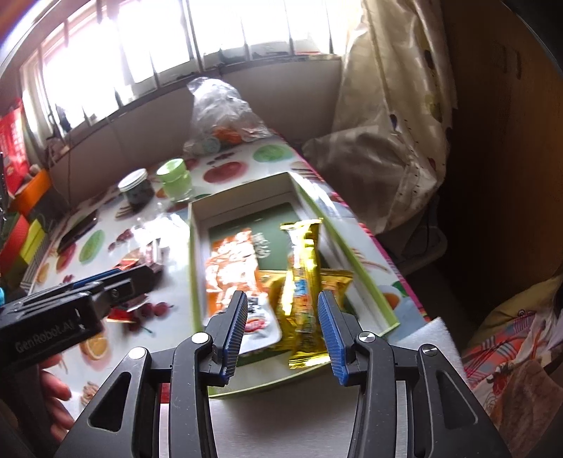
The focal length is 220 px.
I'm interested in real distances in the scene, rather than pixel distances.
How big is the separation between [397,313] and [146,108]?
0.74 meters

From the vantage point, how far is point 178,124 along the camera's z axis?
529 mm

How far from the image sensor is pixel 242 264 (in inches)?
8.14

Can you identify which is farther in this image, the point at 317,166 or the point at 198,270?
the point at 317,166

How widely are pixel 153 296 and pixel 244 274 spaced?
0.13 metres

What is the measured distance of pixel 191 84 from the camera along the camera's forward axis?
38.9cm

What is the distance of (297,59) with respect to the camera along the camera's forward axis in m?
0.49

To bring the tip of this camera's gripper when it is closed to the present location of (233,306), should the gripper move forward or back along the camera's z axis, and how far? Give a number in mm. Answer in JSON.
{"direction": "back", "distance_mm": 27}

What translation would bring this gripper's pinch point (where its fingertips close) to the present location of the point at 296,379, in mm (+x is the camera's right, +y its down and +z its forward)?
(10, 62, 1)

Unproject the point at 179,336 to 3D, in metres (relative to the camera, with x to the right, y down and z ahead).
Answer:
(-0.101, 0.096, 0.185)

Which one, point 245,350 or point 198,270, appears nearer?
point 245,350

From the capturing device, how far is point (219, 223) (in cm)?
28.9

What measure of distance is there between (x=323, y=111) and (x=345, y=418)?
2.463 ft

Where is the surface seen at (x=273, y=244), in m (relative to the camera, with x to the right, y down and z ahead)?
(-0.008, 0.005, 0.248)

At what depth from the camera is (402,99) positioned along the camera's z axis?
392mm

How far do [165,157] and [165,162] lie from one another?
0.166 feet

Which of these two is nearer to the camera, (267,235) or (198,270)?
(198,270)

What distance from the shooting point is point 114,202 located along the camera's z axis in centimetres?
43.2

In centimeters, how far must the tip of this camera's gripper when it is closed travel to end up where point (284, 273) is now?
8.0

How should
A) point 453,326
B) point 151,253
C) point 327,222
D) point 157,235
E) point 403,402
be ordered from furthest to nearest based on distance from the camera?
point 453,326 > point 157,235 > point 151,253 > point 327,222 > point 403,402

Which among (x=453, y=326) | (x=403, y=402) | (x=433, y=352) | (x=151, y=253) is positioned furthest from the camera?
(x=453, y=326)

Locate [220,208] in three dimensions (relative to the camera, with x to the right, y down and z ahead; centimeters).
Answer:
(-8.5, -4.5, 29.6)

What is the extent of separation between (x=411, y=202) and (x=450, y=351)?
17.41 inches

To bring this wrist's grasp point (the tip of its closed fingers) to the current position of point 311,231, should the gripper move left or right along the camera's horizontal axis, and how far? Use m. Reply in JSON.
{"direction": "right", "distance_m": 0.027}

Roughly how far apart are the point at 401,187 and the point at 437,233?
0.783ft

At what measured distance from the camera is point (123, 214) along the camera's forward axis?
1.232 ft

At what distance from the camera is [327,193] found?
12.12 inches
